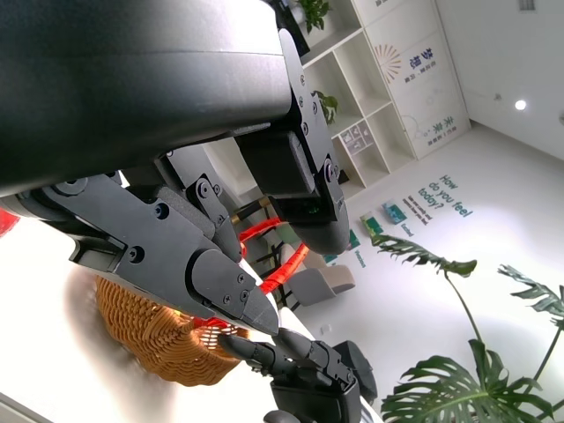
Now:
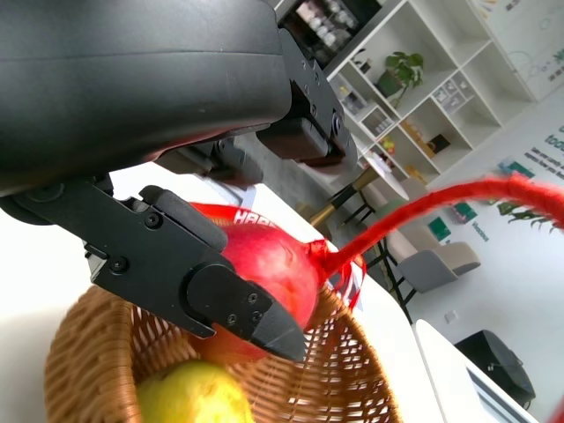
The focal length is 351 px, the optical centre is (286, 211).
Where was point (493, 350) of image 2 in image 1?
[352, 357]
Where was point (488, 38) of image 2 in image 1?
[389, 99]
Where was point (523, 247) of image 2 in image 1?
[389, 275]
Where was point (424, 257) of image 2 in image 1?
[310, 275]
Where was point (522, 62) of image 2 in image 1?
[411, 125]
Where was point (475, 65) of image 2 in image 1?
[377, 118]
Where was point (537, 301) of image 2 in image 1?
[391, 320]
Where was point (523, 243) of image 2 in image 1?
[389, 272]
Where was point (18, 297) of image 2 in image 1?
[56, 234]
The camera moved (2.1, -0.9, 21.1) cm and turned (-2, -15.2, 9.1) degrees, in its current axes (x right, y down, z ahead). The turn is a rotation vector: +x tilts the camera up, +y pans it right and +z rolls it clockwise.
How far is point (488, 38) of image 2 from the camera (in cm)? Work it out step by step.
Same point in image 1: (389, 99)
Lens distortion: small
With the camera's turn undone = (389, 99) rotated by (2, 15.2, -9.1) degrees = (479, 46)
Parallax in x = 479 - 488 = -9 px, too small to triangulate
Depth by eye ≈ 310.4 cm
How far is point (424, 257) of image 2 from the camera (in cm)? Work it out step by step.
Same point in image 1: (310, 275)
Lens distortion: small
With the camera's turn undone = (310, 275) rotated by (2, 15.2, -9.1) degrees = (416, 253)
Parallax in x = 416 - 424 = -8 px, too small to triangulate
Depth by eye ≈ 255.1 cm
